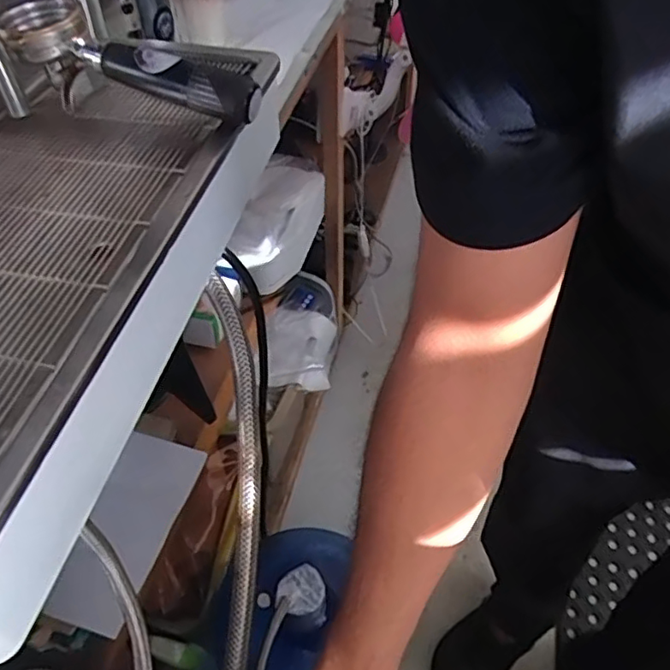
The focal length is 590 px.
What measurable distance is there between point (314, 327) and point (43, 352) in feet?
2.661

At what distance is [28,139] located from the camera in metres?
0.439

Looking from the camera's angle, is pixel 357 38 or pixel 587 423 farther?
pixel 357 38

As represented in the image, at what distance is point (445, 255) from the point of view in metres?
0.294

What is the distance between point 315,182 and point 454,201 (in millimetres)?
778

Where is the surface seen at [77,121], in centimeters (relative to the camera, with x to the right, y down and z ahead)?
(-20.8, -17.2, 46.3)

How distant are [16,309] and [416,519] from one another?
10.79 inches

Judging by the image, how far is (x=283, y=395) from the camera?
1035 millimetres

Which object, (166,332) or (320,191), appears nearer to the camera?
(166,332)

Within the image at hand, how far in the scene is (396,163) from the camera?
5.594 ft

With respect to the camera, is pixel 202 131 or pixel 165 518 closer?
pixel 202 131

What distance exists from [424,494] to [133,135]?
1.125ft

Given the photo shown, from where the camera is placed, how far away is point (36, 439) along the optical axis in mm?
276

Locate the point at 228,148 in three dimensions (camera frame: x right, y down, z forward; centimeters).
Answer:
(-8.1, -14.1, 44.4)

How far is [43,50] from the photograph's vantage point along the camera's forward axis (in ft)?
1.402

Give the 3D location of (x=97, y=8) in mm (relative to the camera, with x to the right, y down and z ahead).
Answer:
(-237, -326, 576)

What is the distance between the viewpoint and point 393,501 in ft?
1.235

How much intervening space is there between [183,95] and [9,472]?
30.2 cm

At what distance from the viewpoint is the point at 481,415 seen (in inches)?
14.20

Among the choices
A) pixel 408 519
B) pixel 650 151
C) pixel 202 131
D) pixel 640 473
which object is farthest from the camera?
pixel 640 473

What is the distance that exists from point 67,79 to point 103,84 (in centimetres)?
2.9

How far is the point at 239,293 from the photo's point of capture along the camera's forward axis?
95.7 cm

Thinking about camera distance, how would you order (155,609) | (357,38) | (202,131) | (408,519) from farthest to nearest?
(357,38), (155,609), (202,131), (408,519)
